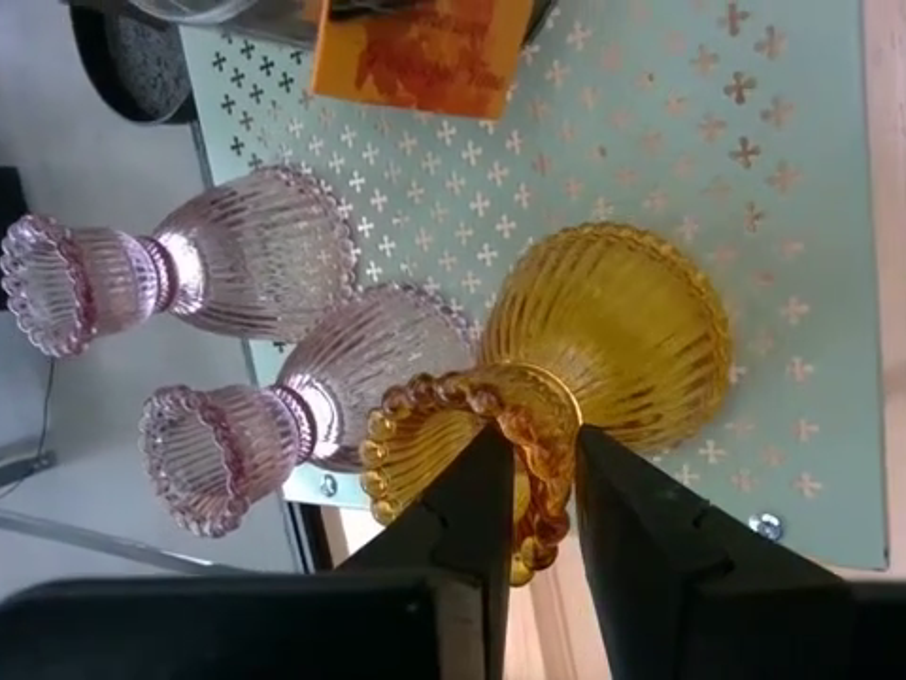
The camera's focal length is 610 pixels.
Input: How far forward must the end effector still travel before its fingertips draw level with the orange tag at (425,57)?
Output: It's 4.2 centimetres.
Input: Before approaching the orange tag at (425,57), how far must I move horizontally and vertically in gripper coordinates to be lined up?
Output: It's 2.4 centimetres left and 6.8 centimetres up in the gripper's frame.
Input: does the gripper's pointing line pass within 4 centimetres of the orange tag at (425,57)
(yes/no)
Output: No
